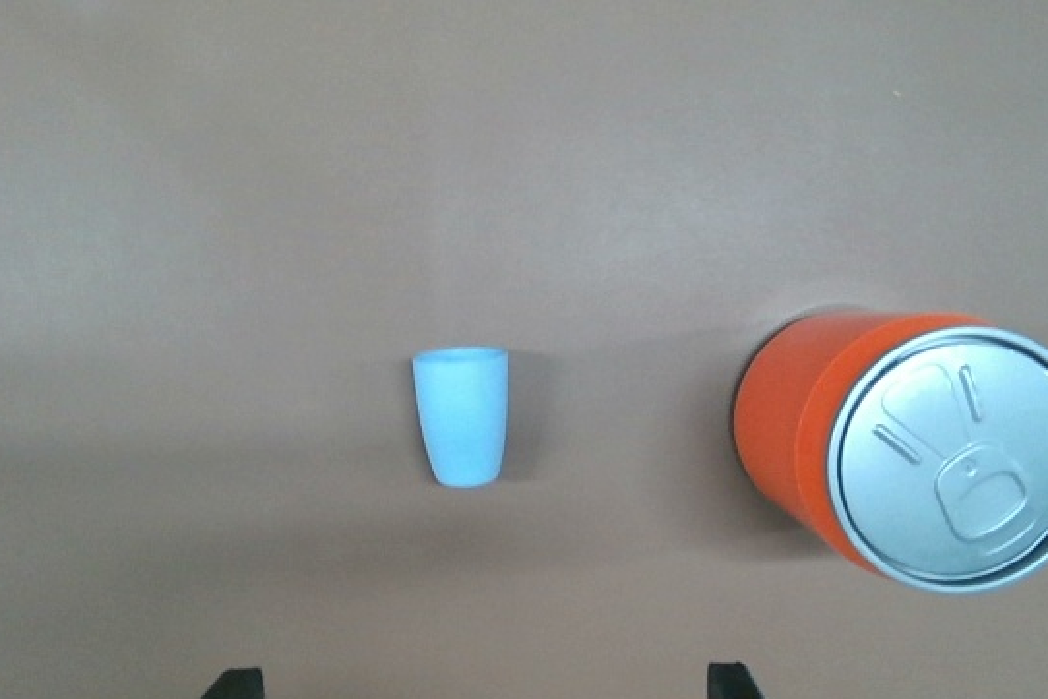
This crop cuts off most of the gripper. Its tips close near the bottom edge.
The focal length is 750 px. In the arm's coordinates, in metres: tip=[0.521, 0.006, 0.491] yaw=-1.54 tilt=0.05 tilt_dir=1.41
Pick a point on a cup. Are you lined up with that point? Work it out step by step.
Cup: at (462, 380)
Spot straight below the gripper: (545, 411)
Gap right in the picture: about -0.063 m
Gap up in the picture: about 0.033 m
Picture right, in the arm's axes = (cos(yaw), sin(yaw)) = (cos(-1.54), sin(-1.54)) = (0.031, -1.000)
Picture up, in the arm's axes = (-sin(yaw), cos(yaw)) = (1.000, 0.031)
Move = gap right * picture right + gap up * picture up = -0.063 * (0.031, -1.000) + 0.033 * (1.000, 0.031) = (0.031, 0.064) m
Target = tip + move = (0.521, 0.006) + (0.031, 0.064) = (0.552, 0.070) m
Distance to move = sqrt(0.031^2 + 0.064^2) = 0.071 m
Lined up (within 0.02 m)? 0.071 >= 0.02, so no
